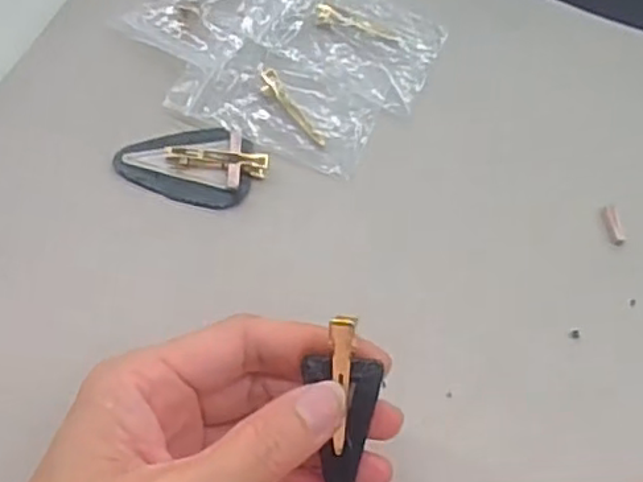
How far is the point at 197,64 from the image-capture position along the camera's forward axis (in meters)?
0.358

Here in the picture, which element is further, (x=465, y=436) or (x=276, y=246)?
(x=276, y=246)

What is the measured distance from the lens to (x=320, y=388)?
239 millimetres

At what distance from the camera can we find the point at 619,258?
335 mm

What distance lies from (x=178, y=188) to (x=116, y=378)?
12.5 cm

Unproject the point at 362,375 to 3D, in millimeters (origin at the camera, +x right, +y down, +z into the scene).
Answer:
(13, 42, 241)

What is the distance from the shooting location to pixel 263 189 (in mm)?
337

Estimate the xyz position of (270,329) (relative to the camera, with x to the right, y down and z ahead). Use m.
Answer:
(-0.016, 0.028, 0.245)

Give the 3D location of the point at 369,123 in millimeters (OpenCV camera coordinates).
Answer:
(22, -54, 355)

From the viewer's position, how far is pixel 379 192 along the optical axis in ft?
1.120

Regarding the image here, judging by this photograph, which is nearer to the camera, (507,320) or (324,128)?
(507,320)

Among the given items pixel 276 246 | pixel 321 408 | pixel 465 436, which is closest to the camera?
pixel 321 408

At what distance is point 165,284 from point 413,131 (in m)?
0.133

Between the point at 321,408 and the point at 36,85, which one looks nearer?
the point at 321,408

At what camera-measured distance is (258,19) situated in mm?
370

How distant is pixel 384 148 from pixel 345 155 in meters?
0.019

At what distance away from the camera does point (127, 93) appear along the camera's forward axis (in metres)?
0.350

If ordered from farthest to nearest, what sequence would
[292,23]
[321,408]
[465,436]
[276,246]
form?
[292,23]
[276,246]
[465,436]
[321,408]

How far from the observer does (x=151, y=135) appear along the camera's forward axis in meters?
0.343

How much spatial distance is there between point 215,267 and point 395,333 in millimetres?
78

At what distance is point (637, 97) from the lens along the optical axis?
14.28 inches

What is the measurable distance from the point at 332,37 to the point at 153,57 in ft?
0.279

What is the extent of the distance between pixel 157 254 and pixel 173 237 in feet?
0.033
